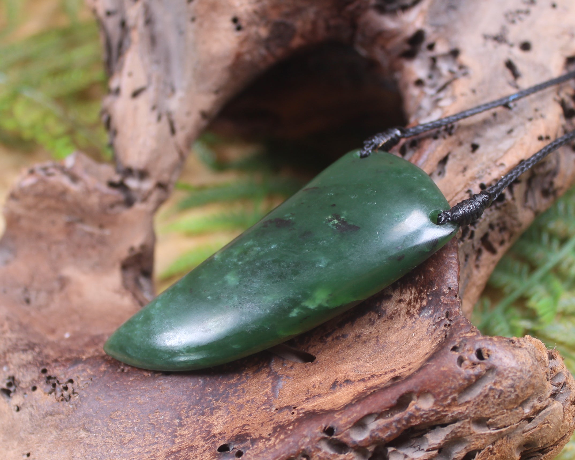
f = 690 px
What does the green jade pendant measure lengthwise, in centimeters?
6.4 centimetres
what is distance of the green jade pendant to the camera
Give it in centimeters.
12.2 centimetres
